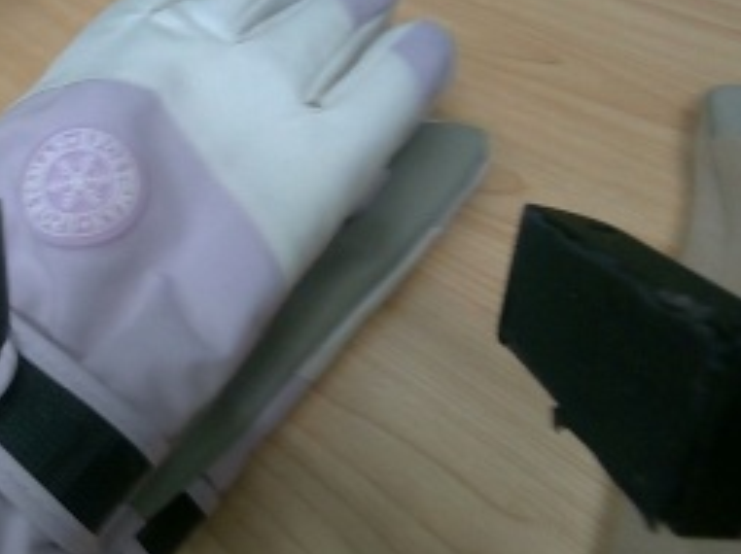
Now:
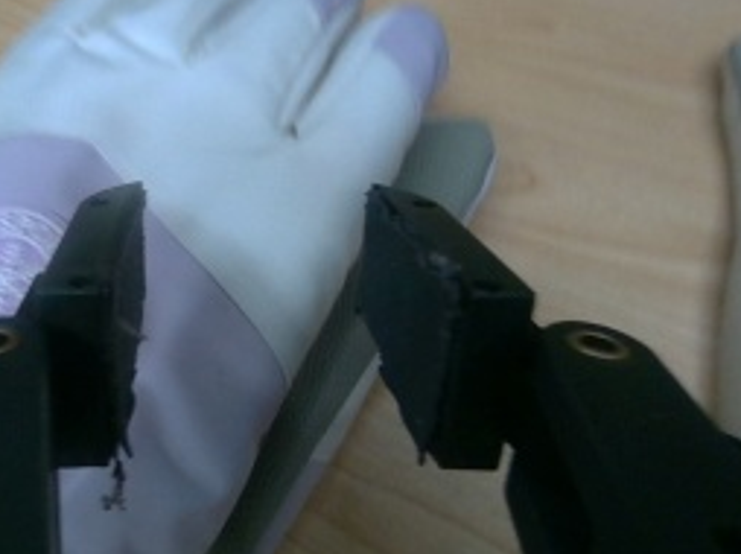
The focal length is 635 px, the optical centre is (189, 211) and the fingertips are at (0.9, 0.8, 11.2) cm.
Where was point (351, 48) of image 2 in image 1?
[374, 48]
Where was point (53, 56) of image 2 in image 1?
[131, 25]
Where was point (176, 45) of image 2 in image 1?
[230, 28]
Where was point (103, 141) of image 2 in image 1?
[165, 92]
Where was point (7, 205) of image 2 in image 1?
[89, 128]
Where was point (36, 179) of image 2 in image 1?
[112, 112]
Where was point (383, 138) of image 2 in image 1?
[386, 119]
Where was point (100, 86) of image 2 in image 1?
[166, 51]
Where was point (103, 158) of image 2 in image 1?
[164, 104]
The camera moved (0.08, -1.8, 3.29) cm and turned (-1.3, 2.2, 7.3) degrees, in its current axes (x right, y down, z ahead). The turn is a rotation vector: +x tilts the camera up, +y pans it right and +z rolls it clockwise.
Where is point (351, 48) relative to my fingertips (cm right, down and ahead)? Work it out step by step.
In image 1: (374, 48)
Lens distortion: small
Corrected for the turn = (374, 48) rotated by (1.3, -2.2, -7.3) degrees = (326, 14)
Shift in y = 14 − 48 = -34 px
Pixels from centre = 14 − 211 = -197 px
Depth = (focal length × move down − pixels from centre × move ahead) / shift = (635 × (-1.8) − (-197) × 3.29) / (-34) = (-1143 − (-648.13)) / (-34) = -494.87 / (-34) = 14.6 cm
Right of the camera = (x − centre x) × depth / focal length = (351 − 189) × 14.6 / 635 = 3.7 cm
Down from the camera = (y − centre y) × depth / focal length = (48 − 211) × 14.6 / 635 = -3.7 cm
From the fingertips = (right, down, depth) − fingertips = (3.7, -3.7, 14.6) − (0.9, 0.8, 11.2) = (2.8, -4.5, 3.4) cm
Would the fingertips close on that exact spot? no
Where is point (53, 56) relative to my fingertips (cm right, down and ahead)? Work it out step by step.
In image 1: (131, 25)
Lens distortion: small
Corrected for the turn = (131, 25) rotated by (1.3, -2.2, -7.3) degrees = (81, 19)
Shift in y = 19 − 56 = -37 px
Pixels from centre = 19 − 211 = -192 px
Depth = (focal length × move down − pixels from centre × move ahead) / shift = (635 × (-1.8) − (-192) × 3.29) / (-37) = (-1143 − (-631.68)) / (-37) = -511.32 / (-37) = 13.8 cm
Right of the camera = (x − centre x) × depth / focal length = (53 − 189) × 13.8 / 635 = -3.0 cm
Down from the camera = (y − centre y) × depth / focal length = (56 − 211) × 13.8 / 635 = -3.4 cm
From the fingertips = (right, down, depth) − fingertips = (-3.0, -3.4, 13.8) − (0.9, 0.8, 11.2) = (-3.9, -4.2, 2.6) cm
Would the fingertips close on that exact spot? no
